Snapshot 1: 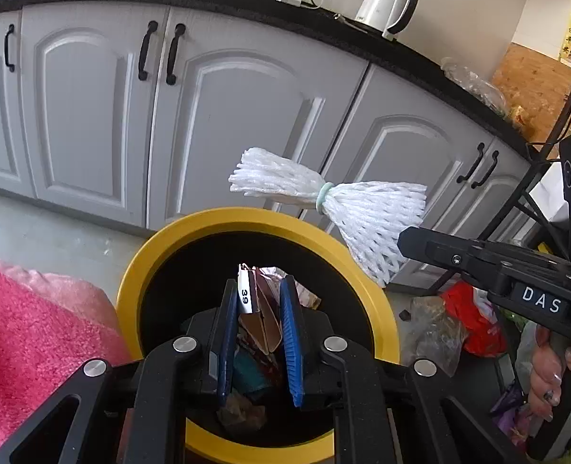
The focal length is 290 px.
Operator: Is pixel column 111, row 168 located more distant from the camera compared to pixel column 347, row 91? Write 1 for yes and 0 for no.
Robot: 1
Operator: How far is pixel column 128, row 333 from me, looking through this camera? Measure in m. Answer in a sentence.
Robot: It's 0.192 metres away.
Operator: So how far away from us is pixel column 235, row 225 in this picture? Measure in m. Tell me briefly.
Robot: Estimated at 0.325 metres.
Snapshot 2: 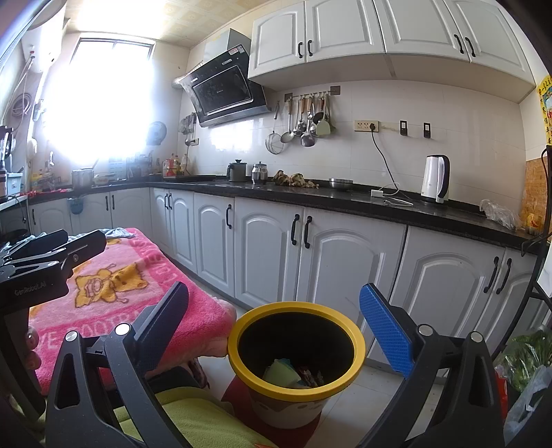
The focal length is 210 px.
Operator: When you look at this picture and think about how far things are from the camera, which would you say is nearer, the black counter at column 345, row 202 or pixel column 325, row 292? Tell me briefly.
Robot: Looks like the black counter at column 345, row 202.
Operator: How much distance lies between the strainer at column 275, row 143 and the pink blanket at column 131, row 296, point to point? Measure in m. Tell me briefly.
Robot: 1.366 metres
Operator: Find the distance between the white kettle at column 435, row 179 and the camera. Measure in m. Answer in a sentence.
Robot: The depth is 0.745 metres.
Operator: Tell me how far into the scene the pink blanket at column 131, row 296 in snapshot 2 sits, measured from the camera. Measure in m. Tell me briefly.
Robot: Roughly 0.362 metres.
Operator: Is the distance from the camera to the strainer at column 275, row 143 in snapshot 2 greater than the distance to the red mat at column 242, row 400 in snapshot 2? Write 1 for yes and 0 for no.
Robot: 1
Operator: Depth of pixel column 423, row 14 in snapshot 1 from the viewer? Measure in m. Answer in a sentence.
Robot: The depth is 0.793 metres.
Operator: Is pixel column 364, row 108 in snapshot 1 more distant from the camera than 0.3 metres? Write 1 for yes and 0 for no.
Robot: 1
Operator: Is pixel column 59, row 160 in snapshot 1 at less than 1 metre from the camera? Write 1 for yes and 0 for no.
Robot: 1
